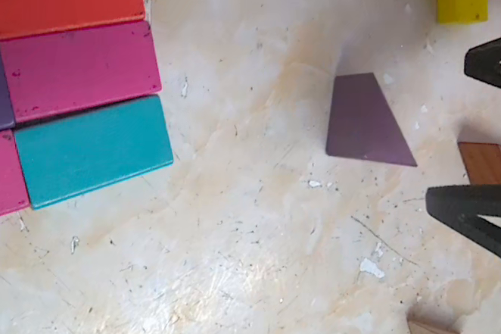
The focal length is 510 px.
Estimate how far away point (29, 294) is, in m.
0.208
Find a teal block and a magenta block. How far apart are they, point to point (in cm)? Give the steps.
Teal block: at (87, 151), depth ≈ 20.3 cm
Magenta block: at (76, 70), depth ≈ 19.9 cm
Difference in the image plane ≈ 3.0 cm
Depth difference = 20.3 − 19.9 = 0.4 cm
Straight-line distance = √(difference in the image plane² + depth difference²) = √(3.0² + 0.4²) = 3.0 cm
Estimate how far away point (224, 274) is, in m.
0.253
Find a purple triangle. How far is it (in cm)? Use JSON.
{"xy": [364, 132], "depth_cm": 25.9}
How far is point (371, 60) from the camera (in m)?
0.296
